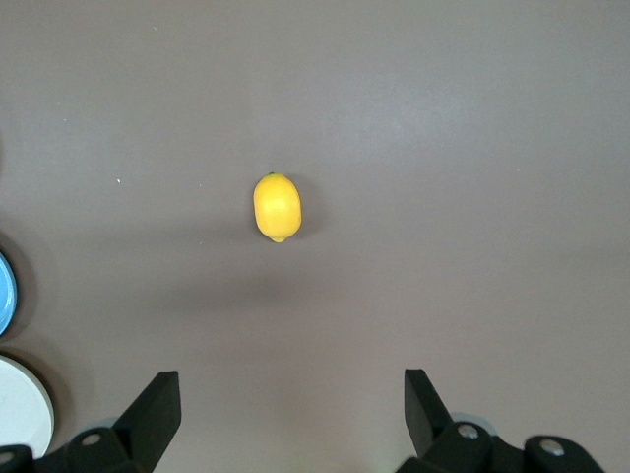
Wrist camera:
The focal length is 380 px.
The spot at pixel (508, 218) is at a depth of 0.533 metres.
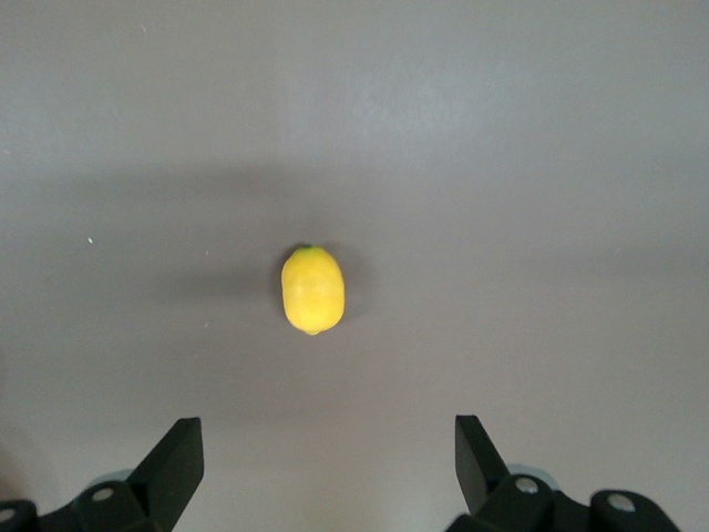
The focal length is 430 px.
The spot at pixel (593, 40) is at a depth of 0.402 metres.
